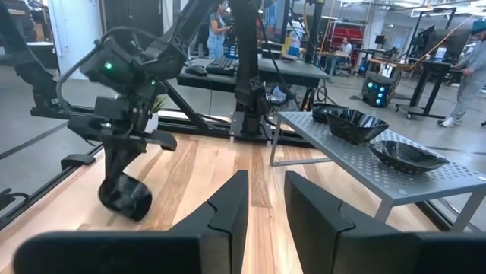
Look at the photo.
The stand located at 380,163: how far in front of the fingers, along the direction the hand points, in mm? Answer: Approximately 243 millimeters.
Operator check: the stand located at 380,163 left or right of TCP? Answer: Right.
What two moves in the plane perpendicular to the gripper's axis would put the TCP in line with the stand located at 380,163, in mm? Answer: Right 200 millimeters, then down 115 millimeters.
